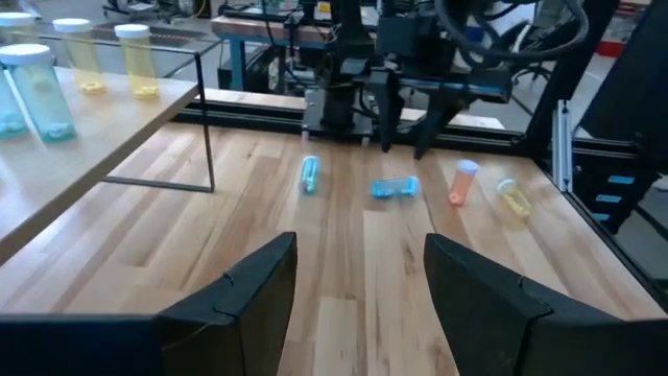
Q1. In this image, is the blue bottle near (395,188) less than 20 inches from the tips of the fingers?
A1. Yes

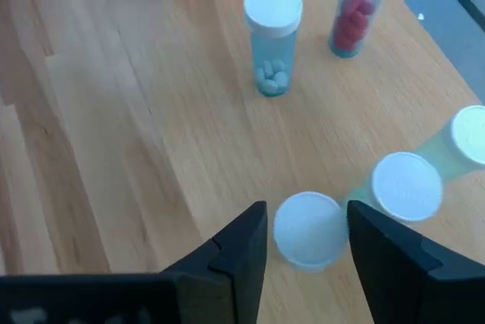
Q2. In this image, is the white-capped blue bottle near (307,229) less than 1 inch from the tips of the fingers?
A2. Yes

